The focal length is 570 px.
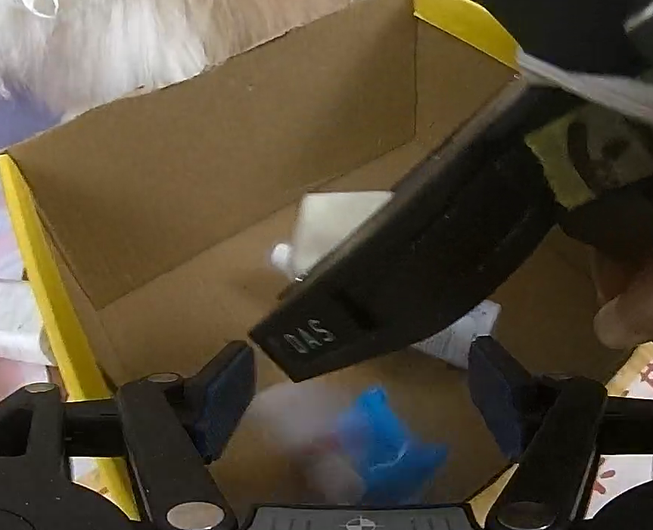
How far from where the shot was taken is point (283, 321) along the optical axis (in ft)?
0.425

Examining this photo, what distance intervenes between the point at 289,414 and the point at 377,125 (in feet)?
0.591

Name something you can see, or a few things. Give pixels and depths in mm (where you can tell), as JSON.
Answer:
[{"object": "white charger", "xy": [10, 321], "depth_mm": 272}, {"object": "eraser", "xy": [340, 223]}]

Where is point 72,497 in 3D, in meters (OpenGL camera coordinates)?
(-0.033, -0.031, -0.064)

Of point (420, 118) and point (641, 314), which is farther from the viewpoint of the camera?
point (420, 118)

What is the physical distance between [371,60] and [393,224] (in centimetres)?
22.8

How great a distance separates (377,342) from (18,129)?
0.391 meters

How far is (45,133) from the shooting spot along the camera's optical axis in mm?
221

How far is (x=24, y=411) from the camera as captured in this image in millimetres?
87

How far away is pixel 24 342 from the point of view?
0.268 meters

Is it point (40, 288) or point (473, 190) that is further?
point (40, 288)

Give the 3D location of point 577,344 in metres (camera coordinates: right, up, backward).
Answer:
(0.127, -0.043, -0.267)

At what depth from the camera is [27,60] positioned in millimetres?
270

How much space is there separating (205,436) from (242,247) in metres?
0.228

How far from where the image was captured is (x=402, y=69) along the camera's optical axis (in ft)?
1.045

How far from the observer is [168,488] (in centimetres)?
7.0

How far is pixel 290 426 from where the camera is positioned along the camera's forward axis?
0.259m

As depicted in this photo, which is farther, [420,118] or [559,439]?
[420,118]
